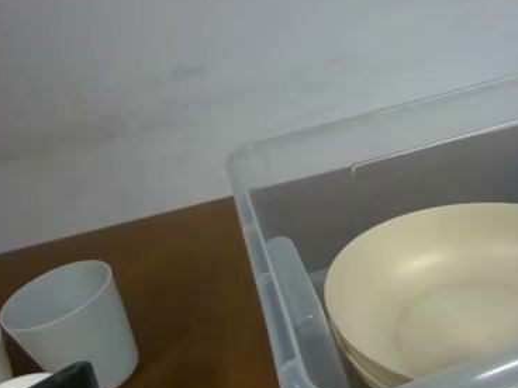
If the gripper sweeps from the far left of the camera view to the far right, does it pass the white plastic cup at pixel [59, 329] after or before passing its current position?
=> before
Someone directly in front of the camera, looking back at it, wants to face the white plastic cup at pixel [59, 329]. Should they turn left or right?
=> right
